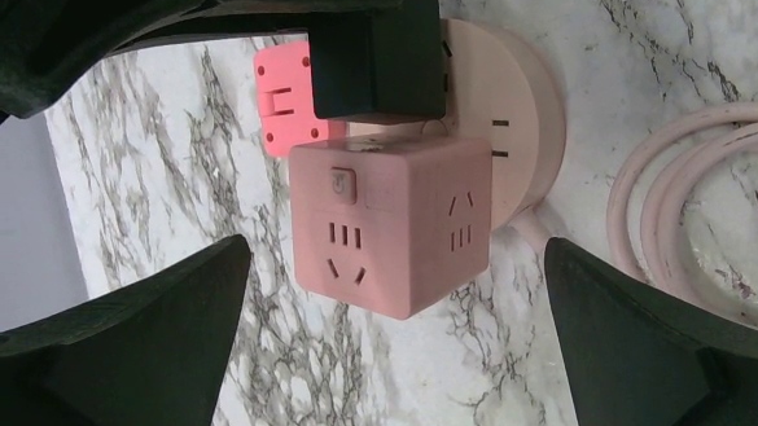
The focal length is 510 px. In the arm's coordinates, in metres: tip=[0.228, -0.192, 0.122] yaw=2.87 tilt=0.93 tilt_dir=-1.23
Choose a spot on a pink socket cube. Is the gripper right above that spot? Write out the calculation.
Pink socket cube: pixel (393, 211)
Where the gripper would land: (515, 208)
Error right in the picture ≈ -0.015 m
Error up in the picture ≈ 0.007 m
Picture right, in the arm's axes = (cos(yaw), sin(yaw)) = (cos(2.87), sin(2.87)) = (-0.963, 0.268)
Picture up, in the arm's axes = (-sin(yaw), cos(yaw)) = (-0.268, -0.963)
Move = error right · picture right + error up · picture up = -0.015 · (-0.963, 0.268) + 0.007 · (-0.268, -0.963) = (0.013, -0.011) m
Target = tip + move = (0.228, -0.192) + (0.013, -0.011) = (0.241, -0.203) m
Distance to move = √(0.013² + (-0.011)²) = 0.017 m
Lined up (within 0.02 m)? 0.017 < 0.02, so yes
